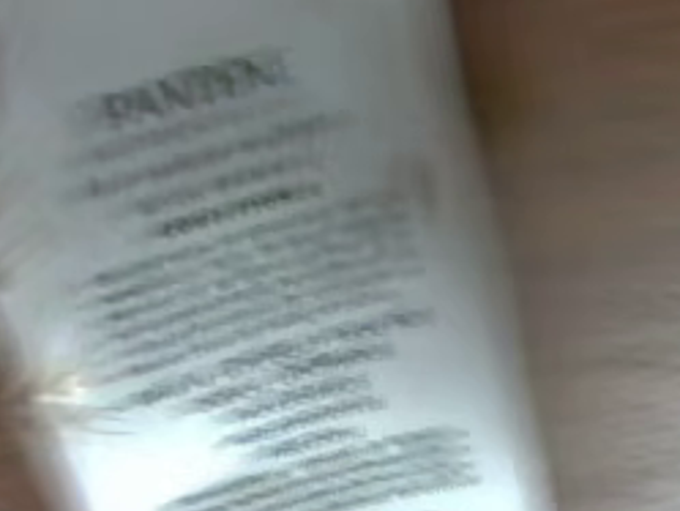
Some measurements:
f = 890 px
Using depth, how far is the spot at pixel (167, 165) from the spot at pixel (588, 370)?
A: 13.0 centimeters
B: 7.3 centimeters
B
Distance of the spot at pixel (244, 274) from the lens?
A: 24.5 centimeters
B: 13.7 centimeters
B
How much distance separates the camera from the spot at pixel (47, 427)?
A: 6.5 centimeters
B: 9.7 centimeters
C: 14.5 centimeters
C
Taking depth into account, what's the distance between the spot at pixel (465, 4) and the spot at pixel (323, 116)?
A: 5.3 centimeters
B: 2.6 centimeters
B
